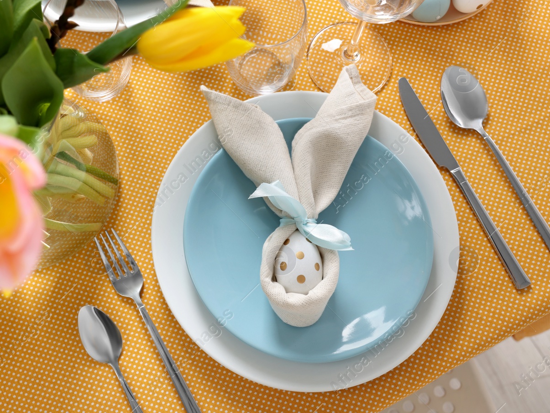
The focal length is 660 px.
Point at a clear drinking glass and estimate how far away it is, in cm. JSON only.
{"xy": [270, 35], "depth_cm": 62.4}
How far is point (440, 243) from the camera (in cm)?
54.4
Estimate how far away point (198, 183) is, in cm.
55.1
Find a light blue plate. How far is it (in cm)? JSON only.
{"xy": [363, 270], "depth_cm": 54.2}
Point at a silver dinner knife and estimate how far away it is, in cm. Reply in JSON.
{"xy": [458, 175], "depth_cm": 57.7}
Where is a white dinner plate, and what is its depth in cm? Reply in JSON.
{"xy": [263, 361], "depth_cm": 53.5}
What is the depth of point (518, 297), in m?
0.56
